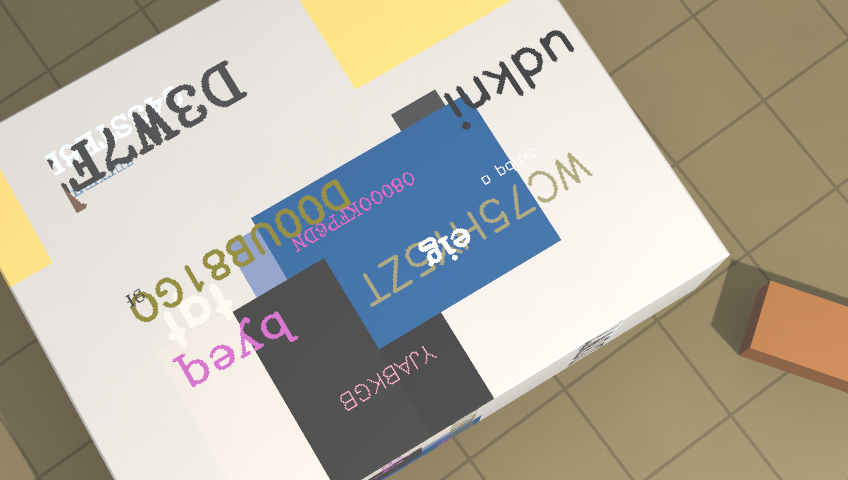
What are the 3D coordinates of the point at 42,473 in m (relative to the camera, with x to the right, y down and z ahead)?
(-0.135, 0.083, 0.477)

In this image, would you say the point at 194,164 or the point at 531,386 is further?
the point at 531,386

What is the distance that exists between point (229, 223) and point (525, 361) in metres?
0.105

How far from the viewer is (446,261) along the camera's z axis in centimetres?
43.2

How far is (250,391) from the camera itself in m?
0.423

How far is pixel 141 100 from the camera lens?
0.445 m

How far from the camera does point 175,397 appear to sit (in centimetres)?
42.3

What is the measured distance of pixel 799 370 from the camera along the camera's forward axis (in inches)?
18.69

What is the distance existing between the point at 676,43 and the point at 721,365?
0.124 metres

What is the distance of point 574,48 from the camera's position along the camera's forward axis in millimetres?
449

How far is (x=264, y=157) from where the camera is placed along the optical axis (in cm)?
44.0

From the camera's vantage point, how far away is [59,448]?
1.570 ft

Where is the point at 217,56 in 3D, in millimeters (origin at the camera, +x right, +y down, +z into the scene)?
(-69, -61, 448)

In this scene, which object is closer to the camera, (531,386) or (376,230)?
(376,230)

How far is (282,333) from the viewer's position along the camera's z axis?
427 mm

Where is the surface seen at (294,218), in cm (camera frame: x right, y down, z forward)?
(-4.2, -0.7, 43.6)

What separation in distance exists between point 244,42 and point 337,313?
9.8 cm

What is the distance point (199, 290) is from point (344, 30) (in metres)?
0.100

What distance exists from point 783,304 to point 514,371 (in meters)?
0.110

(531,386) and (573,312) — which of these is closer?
(573,312)

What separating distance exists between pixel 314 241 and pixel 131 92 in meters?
0.080
